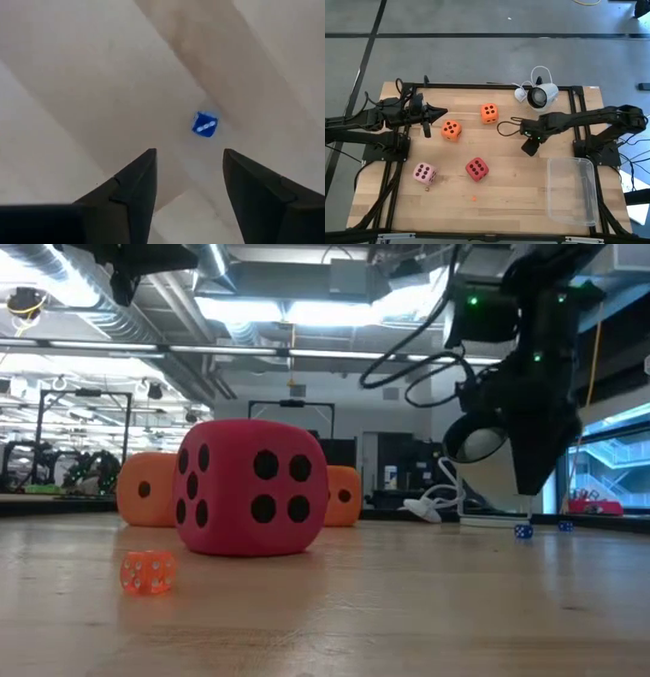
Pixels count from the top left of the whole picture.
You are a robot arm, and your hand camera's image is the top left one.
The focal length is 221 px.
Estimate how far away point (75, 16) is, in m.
0.14
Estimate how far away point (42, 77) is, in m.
0.15
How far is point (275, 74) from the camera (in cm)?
14.6
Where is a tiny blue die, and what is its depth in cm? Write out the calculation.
Position in the image: (204, 125)
Edges: (193, 121), (216, 128)
Apparent size = √((216 − 193)² + (128 − 121)²) = 24 px
Actual size ≈ 1.5 cm
Distance = focal length × actual size / apparent size = 221 × 1.5 / 24 = 13.8 cm
